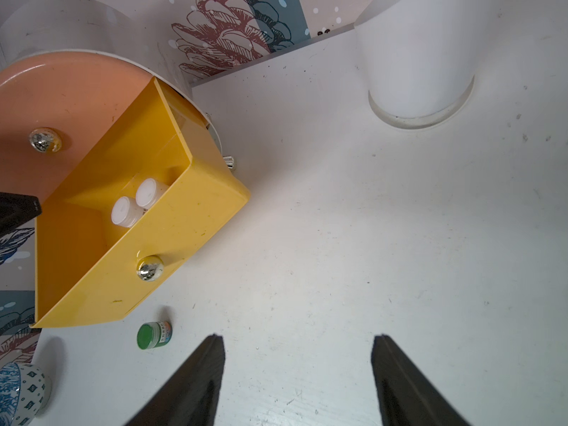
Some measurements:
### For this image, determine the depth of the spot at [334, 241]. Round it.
30 cm.

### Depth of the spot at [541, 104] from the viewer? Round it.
24 cm.

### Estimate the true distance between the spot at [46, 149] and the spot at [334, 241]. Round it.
31 cm.

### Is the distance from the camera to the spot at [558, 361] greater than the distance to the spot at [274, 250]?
No.

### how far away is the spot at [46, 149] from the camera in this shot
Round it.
24 cm.

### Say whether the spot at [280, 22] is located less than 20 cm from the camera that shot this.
No.

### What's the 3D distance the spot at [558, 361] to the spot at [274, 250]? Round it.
29 cm.

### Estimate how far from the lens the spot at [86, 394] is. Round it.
43 cm.

